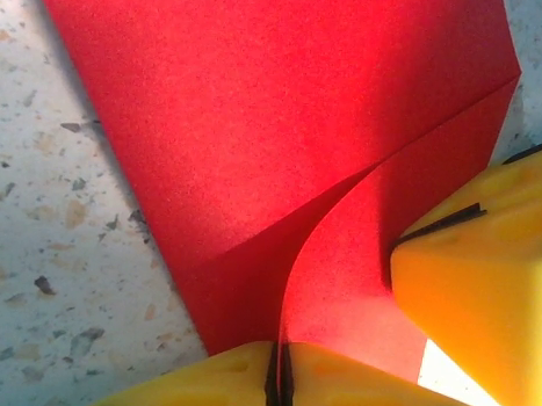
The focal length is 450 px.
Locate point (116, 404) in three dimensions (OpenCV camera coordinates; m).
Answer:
(-0.022, 0.029, 0.065)

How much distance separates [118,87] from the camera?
70 mm

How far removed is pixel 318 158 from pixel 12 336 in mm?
61

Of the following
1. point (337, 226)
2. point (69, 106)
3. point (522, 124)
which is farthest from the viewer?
point (522, 124)

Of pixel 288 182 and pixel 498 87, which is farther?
pixel 498 87

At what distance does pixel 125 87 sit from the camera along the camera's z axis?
0.231ft

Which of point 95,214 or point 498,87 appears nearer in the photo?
point 95,214

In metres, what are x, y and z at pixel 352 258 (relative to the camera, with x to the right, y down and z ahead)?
(0.017, 0.012, 0.096)

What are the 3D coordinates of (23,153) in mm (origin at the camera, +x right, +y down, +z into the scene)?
(-37, -7, 67)

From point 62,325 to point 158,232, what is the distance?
0.85 inches

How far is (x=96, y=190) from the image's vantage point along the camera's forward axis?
0.239 ft

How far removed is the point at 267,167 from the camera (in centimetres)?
8.5

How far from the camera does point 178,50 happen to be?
0.07m

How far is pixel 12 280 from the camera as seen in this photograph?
0.228ft

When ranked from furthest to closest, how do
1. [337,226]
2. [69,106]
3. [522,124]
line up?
[522,124] → [337,226] → [69,106]

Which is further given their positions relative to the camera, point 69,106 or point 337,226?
point 337,226

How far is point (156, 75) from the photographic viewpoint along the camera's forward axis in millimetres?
72

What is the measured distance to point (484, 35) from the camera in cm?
10.5

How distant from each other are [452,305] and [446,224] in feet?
0.06

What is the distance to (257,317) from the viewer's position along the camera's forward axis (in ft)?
0.29

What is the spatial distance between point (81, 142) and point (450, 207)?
0.08m

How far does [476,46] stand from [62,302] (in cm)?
10.3
